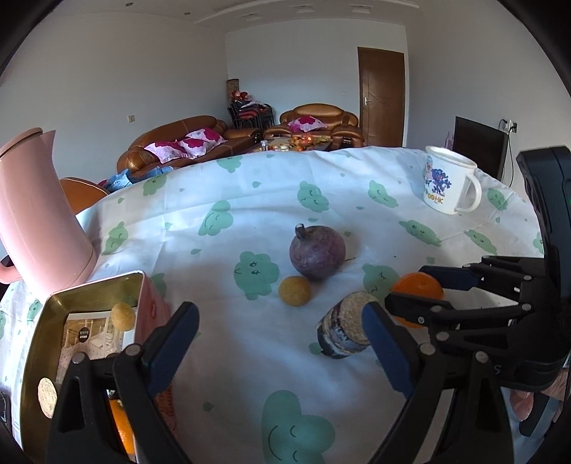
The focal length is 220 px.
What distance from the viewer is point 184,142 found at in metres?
2.25

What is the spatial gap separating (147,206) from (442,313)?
377 mm

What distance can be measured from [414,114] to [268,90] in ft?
9.14

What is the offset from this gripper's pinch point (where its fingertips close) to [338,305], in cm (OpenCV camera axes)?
(3.8, 0.4, 0.3)

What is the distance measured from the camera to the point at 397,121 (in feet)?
10.61

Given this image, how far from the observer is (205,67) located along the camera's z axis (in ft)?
9.27

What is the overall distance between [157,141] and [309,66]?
3043 mm

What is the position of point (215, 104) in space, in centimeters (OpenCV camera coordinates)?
(-120.7, -261.1, 335.5)

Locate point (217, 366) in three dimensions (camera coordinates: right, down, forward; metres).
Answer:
(-0.046, 0.090, 0.139)

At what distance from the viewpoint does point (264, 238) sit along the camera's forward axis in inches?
10.28

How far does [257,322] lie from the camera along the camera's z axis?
169 millimetres

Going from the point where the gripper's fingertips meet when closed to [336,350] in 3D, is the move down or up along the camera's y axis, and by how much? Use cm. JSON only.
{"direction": "down", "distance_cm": 3.6}

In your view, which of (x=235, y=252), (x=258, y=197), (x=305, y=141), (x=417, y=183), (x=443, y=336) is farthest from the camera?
(x=305, y=141)

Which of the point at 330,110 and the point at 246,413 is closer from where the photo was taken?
the point at 246,413

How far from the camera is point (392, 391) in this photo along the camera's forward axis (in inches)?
4.35

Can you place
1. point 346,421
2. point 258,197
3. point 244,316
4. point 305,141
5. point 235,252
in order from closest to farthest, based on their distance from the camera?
point 346,421 → point 244,316 → point 235,252 → point 258,197 → point 305,141

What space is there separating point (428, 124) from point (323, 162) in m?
3.46

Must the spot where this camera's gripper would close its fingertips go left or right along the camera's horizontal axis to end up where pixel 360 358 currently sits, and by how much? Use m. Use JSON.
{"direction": "right", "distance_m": 0.059}

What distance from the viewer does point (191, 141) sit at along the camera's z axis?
7.473 ft

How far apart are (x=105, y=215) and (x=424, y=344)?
1.412ft

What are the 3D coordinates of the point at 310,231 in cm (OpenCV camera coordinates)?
(2.7, -1.2, 19.1)

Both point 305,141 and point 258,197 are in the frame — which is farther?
point 305,141

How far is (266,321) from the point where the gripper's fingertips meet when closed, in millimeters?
49

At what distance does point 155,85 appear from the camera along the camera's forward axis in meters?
2.06

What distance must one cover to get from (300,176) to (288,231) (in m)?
0.12

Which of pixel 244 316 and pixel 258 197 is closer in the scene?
pixel 244 316

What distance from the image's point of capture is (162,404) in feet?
0.32
